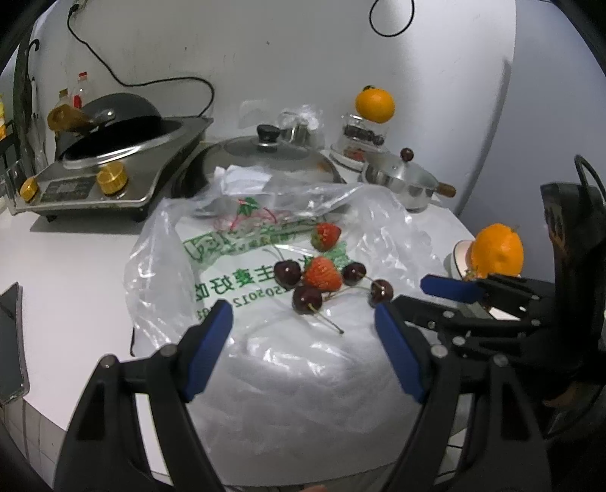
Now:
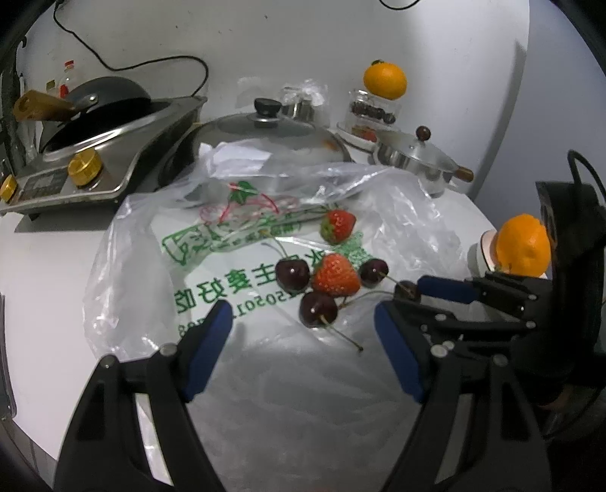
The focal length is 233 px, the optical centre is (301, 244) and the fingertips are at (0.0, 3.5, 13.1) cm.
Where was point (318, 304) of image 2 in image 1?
[306, 295]
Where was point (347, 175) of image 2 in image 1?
[331, 192]
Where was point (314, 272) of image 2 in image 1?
[304, 271]
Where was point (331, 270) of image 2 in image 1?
[317, 269]
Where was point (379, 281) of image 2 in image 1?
[358, 279]
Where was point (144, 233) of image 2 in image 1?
[169, 236]
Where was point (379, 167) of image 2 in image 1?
[362, 185]
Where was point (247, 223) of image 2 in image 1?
[251, 232]
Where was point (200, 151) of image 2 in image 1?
[215, 173]
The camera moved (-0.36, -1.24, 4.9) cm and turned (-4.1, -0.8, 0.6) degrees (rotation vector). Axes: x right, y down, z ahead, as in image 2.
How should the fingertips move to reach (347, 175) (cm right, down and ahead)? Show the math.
Match in image 1: (331, 192)
Lens distortion: too large to triangulate
Depth ~ 20.9 cm
Right of the camera ~ 4.3 cm
Down from the camera ~ -6.5 cm
Offset = (right, down, depth) - fingertips = (4.3, -6.5, 20.9) - (0.0, 3.5, 13.1) = (4.3, -10.0, 7.8) cm
Between the fingers? no
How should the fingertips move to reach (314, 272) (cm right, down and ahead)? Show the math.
Match in image 1: (304, 271)
Lens distortion: small
Corrected for the turn = (304, 271) rotated by (4.1, 0.8, -0.6) degrees = (307, 254)
Parallax in y = 254 - 272 = -18 px
Pixels from centre = 254 - 244 = 10 px
Depth = (focal length * move down - pixels from centre * move ahead) / parallax = (233 * (-1.24) - 10 * 4.9) / (-18) = (-288.92 - 49) / (-18) = -337.92 / (-18) = 18.8 cm
Right of the camera = (x - centre x) * depth / focal length = (314 - 301) * 18.8 / 233 = 1.0 cm
Down from the camera = (y - centre y) * depth / focal length = (272 - 244) * 18.8 / 233 = 2.3 cm
Offset = (right, down, depth) - fingertips = (1.0, 2.3, 18.8) - (0.0, 3.5, 13.1) = (1.0, -1.2, 5.7) cm
Between the fingers? no
